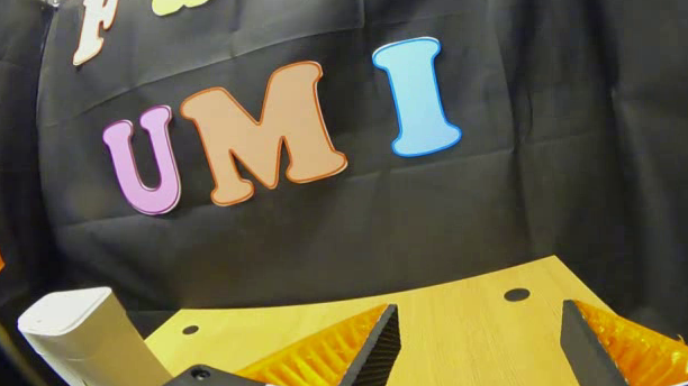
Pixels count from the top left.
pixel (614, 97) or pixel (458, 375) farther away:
pixel (614, 97)
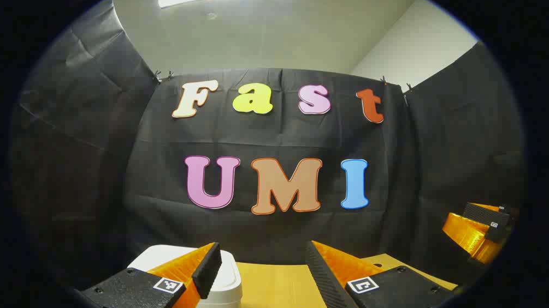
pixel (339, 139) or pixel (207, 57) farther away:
pixel (207, 57)
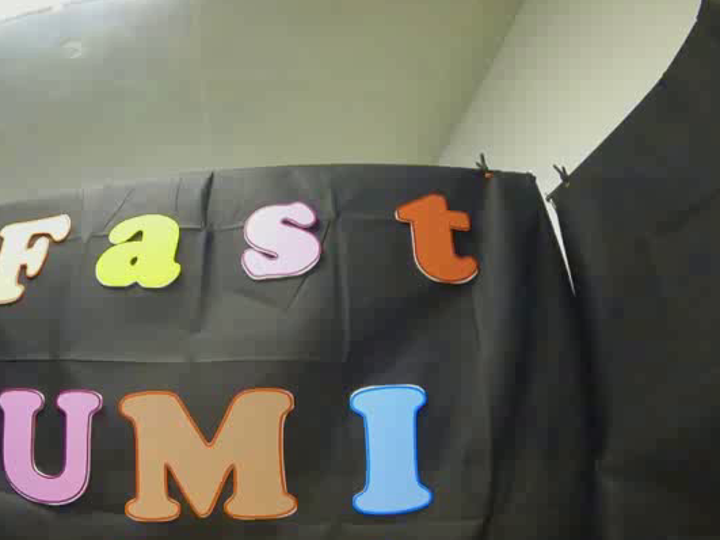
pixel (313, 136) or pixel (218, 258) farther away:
pixel (313, 136)
